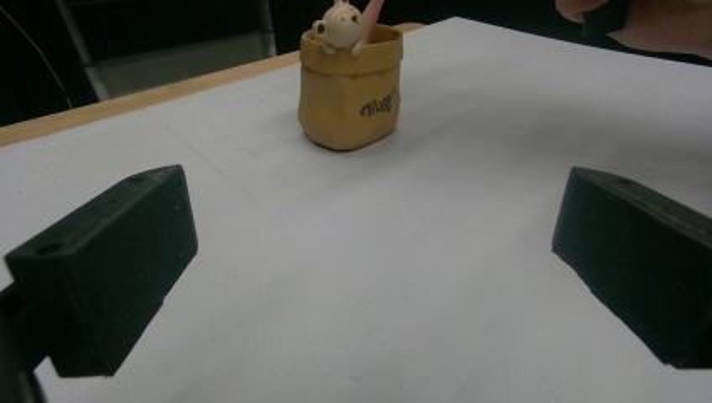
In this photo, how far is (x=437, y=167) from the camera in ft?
0.886

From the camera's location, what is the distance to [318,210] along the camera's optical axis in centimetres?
23.1

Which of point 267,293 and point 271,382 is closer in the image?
point 271,382

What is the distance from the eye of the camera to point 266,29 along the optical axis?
1672 millimetres

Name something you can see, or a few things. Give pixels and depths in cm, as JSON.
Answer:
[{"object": "cup", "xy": [350, 93], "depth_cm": 25.7}]

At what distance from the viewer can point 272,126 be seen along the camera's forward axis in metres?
0.320

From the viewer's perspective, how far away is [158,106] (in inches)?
13.86

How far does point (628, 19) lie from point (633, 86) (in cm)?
20.1

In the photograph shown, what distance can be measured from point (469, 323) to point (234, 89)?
0.332m

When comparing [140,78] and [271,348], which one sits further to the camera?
[140,78]

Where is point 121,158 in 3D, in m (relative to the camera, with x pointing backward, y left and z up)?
(-0.278, 0.181, 0.033)

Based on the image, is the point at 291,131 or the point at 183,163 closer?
the point at 183,163

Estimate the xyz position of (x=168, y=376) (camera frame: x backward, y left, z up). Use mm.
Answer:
(-148, 77, -72)

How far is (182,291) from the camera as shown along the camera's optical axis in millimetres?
181

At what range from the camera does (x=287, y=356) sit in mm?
155

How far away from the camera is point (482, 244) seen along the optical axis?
0.209 metres

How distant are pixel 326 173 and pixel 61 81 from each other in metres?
1.520
